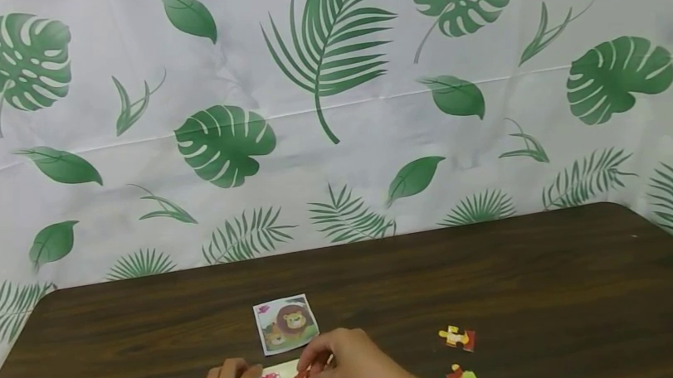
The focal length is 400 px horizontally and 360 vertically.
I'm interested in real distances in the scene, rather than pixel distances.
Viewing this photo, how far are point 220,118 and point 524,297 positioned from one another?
0.505 metres

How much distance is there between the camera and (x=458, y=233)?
735 millimetres

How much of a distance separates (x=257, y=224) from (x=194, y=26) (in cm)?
35.4

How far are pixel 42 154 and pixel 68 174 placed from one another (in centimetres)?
4.7

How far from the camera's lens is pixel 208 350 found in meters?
0.527

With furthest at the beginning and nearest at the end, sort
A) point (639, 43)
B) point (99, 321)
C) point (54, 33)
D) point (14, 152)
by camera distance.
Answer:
point (639, 43) → point (99, 321) → point (14, 152) → point (54, 33)

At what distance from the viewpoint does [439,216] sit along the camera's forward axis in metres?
0.731

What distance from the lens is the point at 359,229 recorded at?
708 mm

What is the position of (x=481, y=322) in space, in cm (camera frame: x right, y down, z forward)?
(18.5, 19.2, 56.5)

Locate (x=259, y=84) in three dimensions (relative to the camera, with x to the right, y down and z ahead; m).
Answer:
(-0.108, -0.164, 0.540)

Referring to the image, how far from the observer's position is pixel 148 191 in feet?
1.916

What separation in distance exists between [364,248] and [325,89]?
1.020 feet

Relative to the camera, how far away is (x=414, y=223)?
2.394 ft

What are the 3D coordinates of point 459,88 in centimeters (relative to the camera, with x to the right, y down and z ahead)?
(17.9, -16.8, 61.8)

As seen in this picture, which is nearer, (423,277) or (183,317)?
(183,317)

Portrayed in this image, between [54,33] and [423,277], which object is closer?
[54,33]

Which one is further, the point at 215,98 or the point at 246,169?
the point at 246,169

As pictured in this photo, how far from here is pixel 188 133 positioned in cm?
55.3

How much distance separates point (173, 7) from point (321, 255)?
0.476m

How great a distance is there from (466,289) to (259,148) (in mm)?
377

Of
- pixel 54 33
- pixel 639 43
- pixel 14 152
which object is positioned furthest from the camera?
pixel 639 43

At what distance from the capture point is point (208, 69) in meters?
0.513

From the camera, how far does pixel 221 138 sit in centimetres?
57.0
